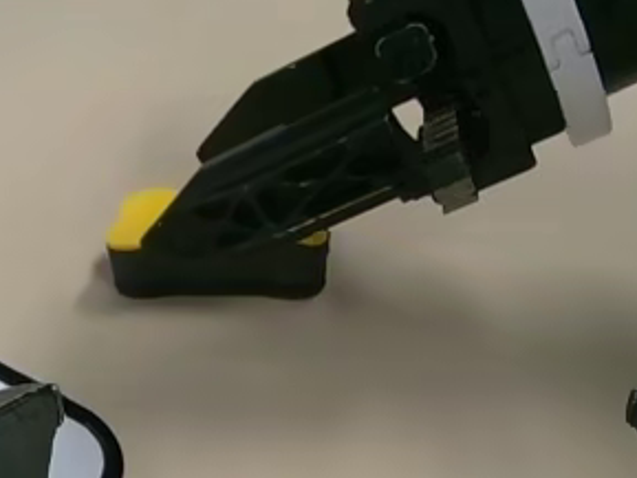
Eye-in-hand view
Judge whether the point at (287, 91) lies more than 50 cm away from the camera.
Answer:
no
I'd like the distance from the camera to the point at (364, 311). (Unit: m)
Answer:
It's about 0.251 m away.
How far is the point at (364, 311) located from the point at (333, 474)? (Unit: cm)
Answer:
Looks like 5.9 cm.
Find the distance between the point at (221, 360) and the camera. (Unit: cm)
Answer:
23.3 cm, roughly.
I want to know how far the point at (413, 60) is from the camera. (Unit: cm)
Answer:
I'd estimate 20.7 cm.
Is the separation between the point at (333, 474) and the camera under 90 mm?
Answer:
no
